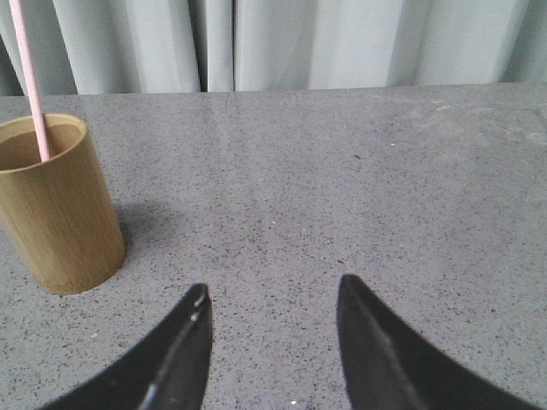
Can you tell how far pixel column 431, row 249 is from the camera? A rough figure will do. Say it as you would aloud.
Forty centimetres.
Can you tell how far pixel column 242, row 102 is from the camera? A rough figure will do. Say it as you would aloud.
Sixty-three centimetres.
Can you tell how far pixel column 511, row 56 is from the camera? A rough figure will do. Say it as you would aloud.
Sixty-seven centimetres.
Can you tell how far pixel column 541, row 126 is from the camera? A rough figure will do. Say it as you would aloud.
Fifty-six centimetres.
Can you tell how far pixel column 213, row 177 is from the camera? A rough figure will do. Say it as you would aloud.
Forty-nine centimetres.
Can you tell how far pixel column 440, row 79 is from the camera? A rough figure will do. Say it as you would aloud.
Sixty-eight centimetres.
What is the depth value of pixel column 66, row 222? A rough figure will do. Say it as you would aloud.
Thirty-two centimetres.
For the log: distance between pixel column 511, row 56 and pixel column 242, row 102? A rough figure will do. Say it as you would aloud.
Forty-two centimetres.
